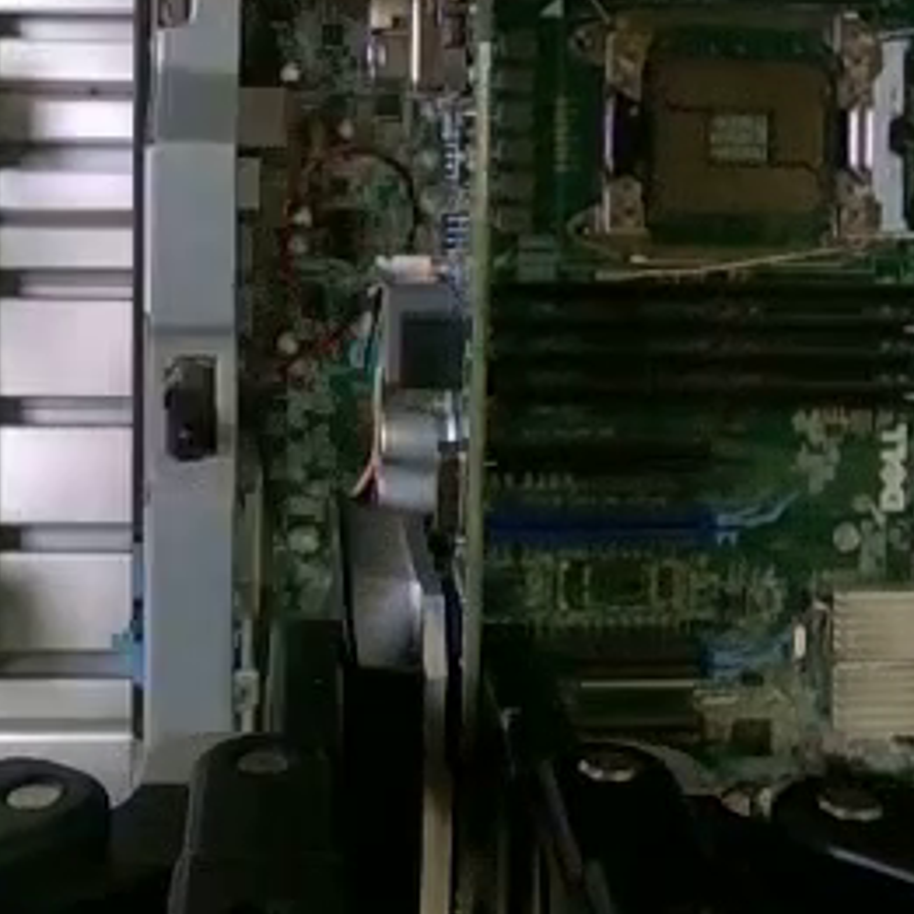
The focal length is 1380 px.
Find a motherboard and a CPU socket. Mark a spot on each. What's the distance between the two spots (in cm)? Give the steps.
Motherboard: pixel (828, 492), depth ≈ 41.6 cm
CPU socket: pixel (740, 134), depth ≈ 41.1 cm
Gap in the image plane ≈ 11.1 cm
Depth gap = 41.6 - 41.1 = 0.5 cm
Straight-line distance = √(gap in the image plane² + depth gap²) = √(11.1² + 0.5²) = 11.1 cm
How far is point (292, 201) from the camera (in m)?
0.408
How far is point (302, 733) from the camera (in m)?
0.123
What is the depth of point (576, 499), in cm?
41.2
